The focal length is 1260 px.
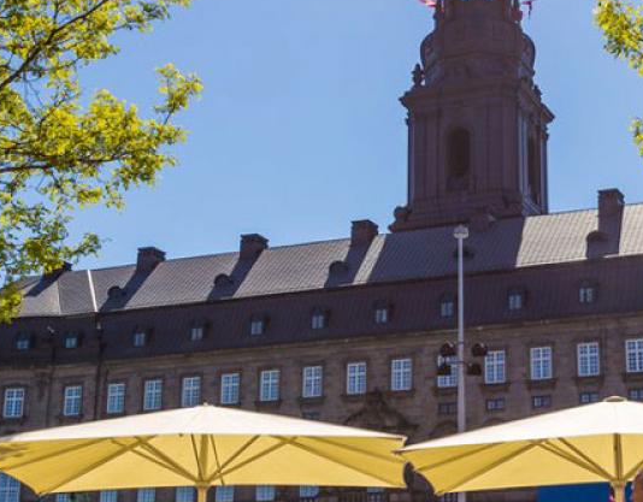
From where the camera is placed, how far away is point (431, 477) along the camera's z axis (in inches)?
513

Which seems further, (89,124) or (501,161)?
(501,161)

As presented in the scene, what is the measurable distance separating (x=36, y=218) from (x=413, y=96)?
193ft

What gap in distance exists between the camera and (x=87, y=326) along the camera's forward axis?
71.3m

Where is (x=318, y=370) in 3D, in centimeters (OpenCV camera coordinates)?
(-12, 604, 6399)

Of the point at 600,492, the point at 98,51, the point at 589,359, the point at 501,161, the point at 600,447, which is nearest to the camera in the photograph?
the point at 600,447

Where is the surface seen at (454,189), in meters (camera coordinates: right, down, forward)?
(7.48, -3.44, 70.56)

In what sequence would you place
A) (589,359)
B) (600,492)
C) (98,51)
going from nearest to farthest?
(98,51), (600,492), (589,359)

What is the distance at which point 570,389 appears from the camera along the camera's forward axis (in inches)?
2234

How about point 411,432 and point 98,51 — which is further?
point 411,432

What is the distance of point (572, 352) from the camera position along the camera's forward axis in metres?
57.5

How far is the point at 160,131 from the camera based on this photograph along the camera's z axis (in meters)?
15.2

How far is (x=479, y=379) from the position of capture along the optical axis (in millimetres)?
59193

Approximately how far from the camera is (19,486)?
215 ft

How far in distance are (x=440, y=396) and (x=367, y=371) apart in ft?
14.4

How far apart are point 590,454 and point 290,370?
5269cm

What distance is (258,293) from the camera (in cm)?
6900

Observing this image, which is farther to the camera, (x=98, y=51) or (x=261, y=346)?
(x=261, y=346)

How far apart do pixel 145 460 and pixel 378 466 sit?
2.56m

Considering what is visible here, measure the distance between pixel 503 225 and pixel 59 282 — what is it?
1082 inches

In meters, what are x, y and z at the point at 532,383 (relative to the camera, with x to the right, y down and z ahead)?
(9.77, 6.14, 57.68)

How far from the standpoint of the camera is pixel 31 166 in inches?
578

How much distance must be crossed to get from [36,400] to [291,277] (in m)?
15.4
